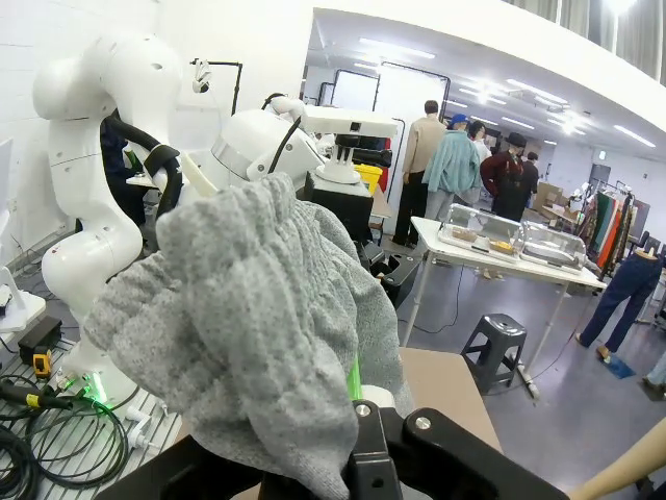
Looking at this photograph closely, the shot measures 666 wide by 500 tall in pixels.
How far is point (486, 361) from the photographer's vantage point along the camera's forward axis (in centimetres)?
213.3

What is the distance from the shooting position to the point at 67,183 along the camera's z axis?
573 millimetres

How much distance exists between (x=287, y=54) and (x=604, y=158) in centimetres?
628.2

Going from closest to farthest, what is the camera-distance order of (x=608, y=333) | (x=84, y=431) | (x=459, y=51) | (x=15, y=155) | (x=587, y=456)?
(x=84, y=431), (x=587, y=456), (x=15, y=155), (x=608, y=333), (x=459, y=51)

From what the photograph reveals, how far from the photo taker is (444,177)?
3680 mm

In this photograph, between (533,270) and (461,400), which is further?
(533,270)

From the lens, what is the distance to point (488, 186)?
3746 mm

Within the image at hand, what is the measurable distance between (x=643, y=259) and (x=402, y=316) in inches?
78.97

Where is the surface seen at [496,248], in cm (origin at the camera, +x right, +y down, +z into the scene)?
(86.1, -6.2, 186.2)

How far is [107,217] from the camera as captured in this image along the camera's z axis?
0.64 meters

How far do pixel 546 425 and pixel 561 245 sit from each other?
1.08 metres

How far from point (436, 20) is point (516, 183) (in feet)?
6.27

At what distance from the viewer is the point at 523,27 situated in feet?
10.34

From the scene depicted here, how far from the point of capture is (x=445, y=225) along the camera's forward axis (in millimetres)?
1909

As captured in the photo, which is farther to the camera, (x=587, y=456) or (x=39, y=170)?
(x=39, y=170)

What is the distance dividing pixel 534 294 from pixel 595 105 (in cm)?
274.5

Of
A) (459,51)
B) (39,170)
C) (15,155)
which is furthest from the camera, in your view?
(459,51)

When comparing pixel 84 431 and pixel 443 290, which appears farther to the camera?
pixel 443 290

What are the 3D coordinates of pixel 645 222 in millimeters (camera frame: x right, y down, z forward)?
(5571, -673, 5047)

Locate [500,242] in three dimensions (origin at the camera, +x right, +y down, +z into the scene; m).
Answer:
(0.886, -0.095, 1.873)

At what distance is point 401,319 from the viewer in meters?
2.82

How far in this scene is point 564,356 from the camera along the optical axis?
8.573 ft

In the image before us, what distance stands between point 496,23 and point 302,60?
2137 mm
